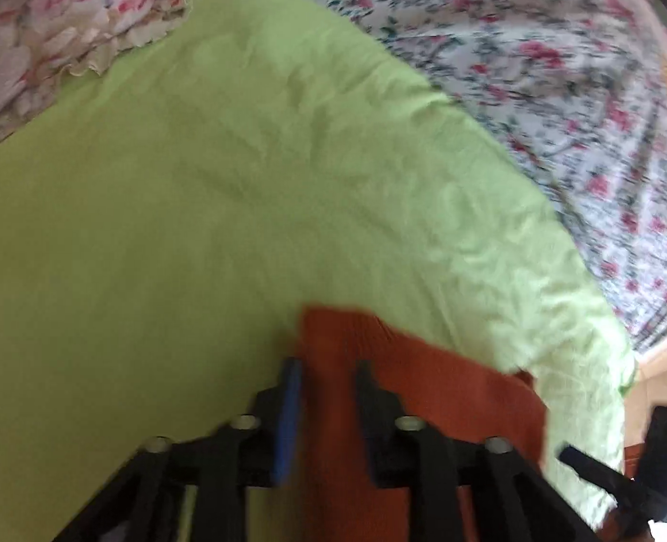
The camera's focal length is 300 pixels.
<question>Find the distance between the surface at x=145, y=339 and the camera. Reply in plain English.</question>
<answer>125 mm from the camera.</answer>
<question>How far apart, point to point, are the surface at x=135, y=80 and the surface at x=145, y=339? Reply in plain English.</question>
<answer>Around 223 mm, point to point.</answer>
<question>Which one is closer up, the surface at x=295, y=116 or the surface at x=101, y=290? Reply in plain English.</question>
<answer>I'd say the surface at x=101, y=290.</answer>
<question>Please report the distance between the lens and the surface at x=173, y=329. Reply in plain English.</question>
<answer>Looks like 134 mm.</answer>
